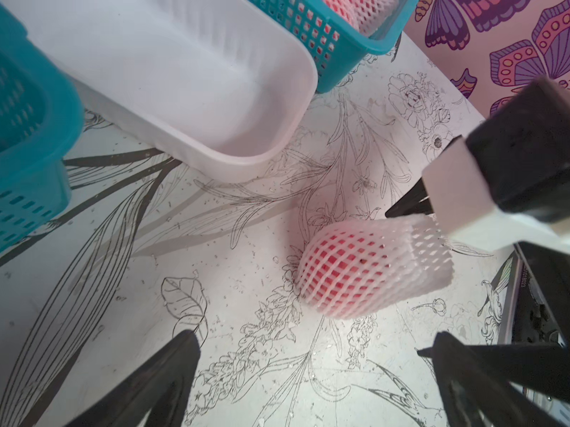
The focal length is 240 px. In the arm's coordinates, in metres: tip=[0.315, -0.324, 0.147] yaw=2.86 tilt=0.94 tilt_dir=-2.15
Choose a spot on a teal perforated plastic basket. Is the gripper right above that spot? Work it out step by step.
Teal perforated plastic basket: at (34, 110)
Going straight down, the gripper lands at: (259, 332)
Gap right in the image ≈ -0.140 m
Gap up in the image ≈ 0.100 m
Image right, in the arm's axes = (cos(yaw), sin(yaw)) = (cos(2.86), sin(2.86)) = (-0.961, 0.278)
Image up, in the arm's axes = (-sin(yaw), cos(yaw)) = (-0.278, -0.961)
Move = gap right × image right + gap up × image up = -0.140 × (-0.961, 0.278) + 0.100 × (-0.278, -0.961) = (0.107, -0.135) m
Target = tip + move = (0.315, -0.324) + (0.107, -0.135) = (0.422, -0.459) m
Distance to move = √(0.107² + (-0.135)²) = 0.172 m
Lined up (within 0.02 m)? 0.172 ≥ 0.02, so no
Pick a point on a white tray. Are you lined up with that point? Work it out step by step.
White tray: at (203, 76)
Going straight down, the gripper lands at: (259, 332)
Gap right in the image ≈ -0.087 m
Gap up in the image ≈ 0.243 m
Image right, in the arm's axes = (cos(yaw), sin(yaw)) = (cos(2.86), sin(2.86)) = (-0.961, 0.278)
Image up, in the arm's axes = (-sin(yaw), cos(yaw)) = (-0.278, -0.961)
Move = gap right × image right + gap up × image up = -0.087 × (-0.961, 0.278) + 0.243 × (-0.278, -0.961) = (0.016, -0.258) m
Target = tip + move = (0.315, -0.324) + (0.016, -0.258) = (0.331, -0.582) m
Distance to move = √(0.016² + (-0.258)²) = 0.258 m
Lined up (within 0.02 m)? 0.258 ≥ 0.02, so no
